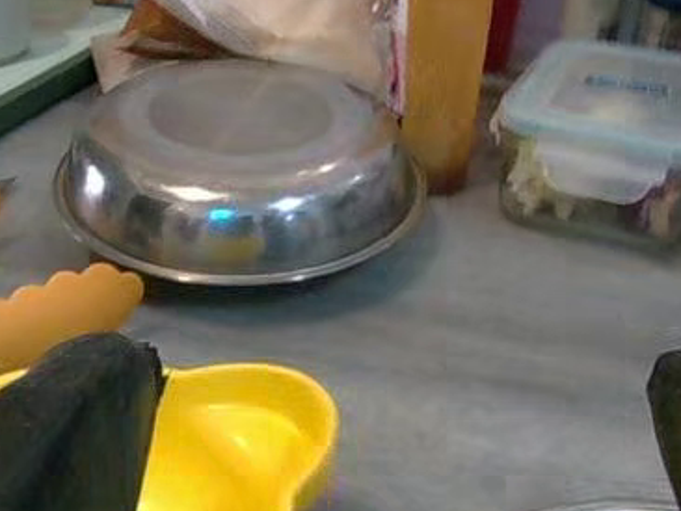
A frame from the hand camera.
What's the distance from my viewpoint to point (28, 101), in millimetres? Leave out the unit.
487
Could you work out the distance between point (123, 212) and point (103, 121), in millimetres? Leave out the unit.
59
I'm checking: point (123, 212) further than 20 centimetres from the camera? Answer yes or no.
yes
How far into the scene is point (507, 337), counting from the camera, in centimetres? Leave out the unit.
30.6
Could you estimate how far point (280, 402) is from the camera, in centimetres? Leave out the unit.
20.0
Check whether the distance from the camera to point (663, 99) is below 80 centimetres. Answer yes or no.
yes
